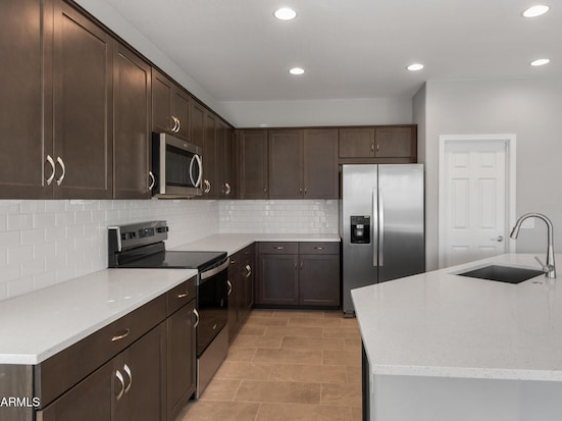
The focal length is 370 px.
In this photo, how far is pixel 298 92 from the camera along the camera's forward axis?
4.46 meters

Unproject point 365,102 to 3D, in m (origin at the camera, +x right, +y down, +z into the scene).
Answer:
(1.09, -1.39, 4.72)

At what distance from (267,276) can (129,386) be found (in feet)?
9.17

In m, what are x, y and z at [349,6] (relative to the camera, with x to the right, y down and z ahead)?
(0.45, -1.34, 2.41)

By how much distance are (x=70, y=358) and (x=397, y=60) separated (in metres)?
3.32

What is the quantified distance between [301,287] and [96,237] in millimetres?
2501

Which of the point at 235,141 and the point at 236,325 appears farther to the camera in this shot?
the point at 235,141

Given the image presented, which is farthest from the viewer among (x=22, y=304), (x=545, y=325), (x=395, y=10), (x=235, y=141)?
(x=235, y=141)

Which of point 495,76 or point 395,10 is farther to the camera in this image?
point 495,76

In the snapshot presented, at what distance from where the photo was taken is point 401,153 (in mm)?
4409

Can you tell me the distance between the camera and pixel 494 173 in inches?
154

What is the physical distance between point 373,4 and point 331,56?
2.96ft

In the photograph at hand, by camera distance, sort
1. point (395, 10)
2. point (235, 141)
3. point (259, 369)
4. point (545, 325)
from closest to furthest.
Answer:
point (545, 325)
point (395, 10)
point (259, 369)
point (235, 141)

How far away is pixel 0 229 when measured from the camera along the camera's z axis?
5.80ft

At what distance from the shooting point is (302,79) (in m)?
3.94

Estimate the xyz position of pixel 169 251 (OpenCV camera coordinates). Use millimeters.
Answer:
(-975, 359, 3303)

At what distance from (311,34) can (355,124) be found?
80.1 inches

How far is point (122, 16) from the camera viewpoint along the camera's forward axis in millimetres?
2607

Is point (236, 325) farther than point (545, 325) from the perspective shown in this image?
Yes

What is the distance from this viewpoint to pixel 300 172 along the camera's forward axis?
4588mm

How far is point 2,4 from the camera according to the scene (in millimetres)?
1354

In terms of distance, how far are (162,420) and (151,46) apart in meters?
2.70

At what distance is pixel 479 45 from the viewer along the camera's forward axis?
9.85 feet
